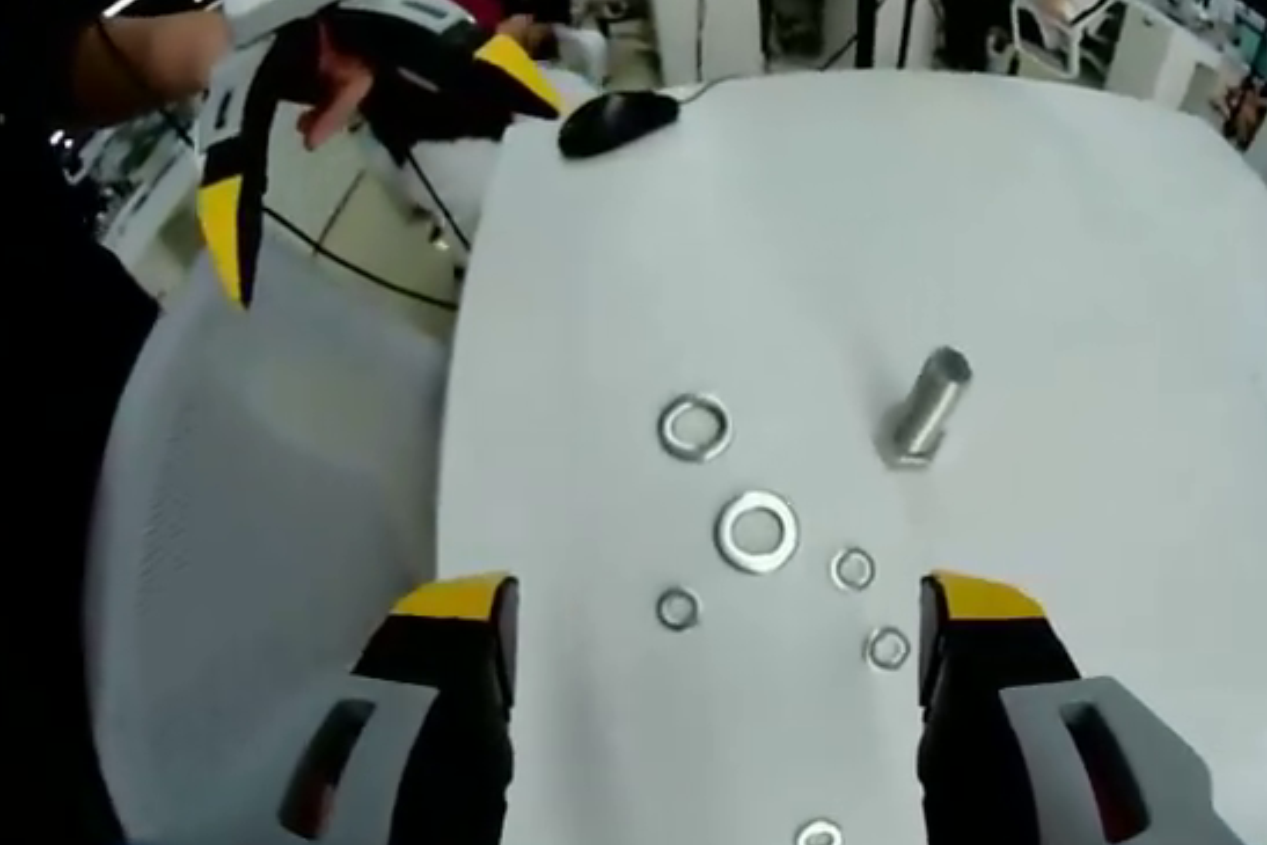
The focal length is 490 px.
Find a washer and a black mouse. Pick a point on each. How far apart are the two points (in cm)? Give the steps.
Washer: at (756, 501), depth ≈ 20.2 cm
Black mouse: at (608, 123), depth ≈ 35.9 cm
Difference in the image plane ≈ 27.1 cm
Depth difference = 35.9 - 20.2 = 15.7 cm
Straight-line distance = sqrt(difference in the image plane^2 + depth difference^2) = sqrt(27.1^2 + 15.7^2) = 31.3 cm
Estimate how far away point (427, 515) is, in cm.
22.5
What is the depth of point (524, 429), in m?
0.235
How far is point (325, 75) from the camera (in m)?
0.155
